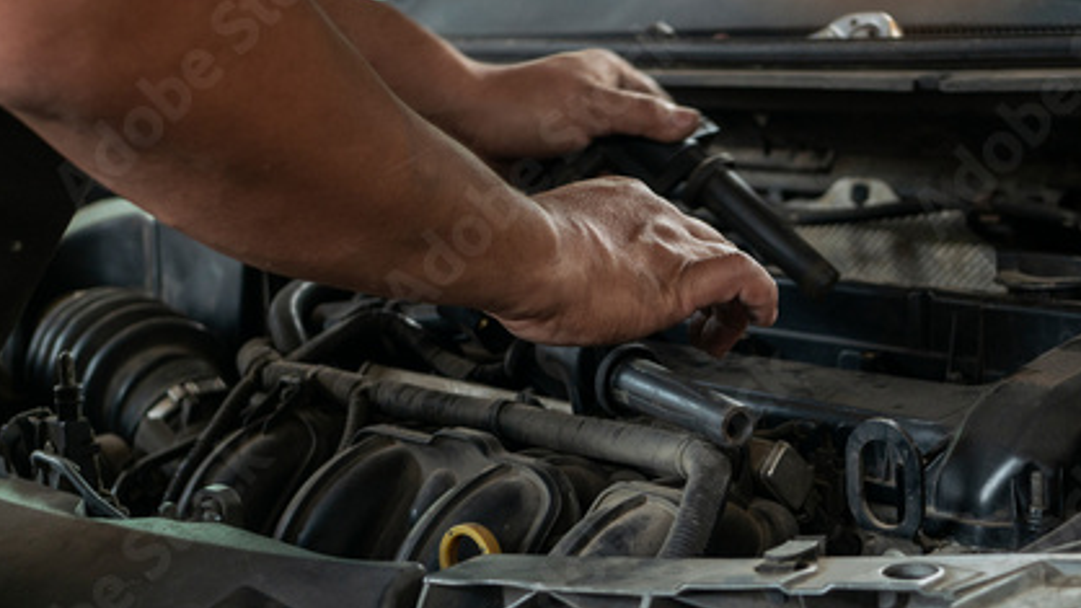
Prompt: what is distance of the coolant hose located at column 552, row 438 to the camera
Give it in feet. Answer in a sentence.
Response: The range from the camera to the coolant hose located at column 552, row 438 is 5.2 ft.

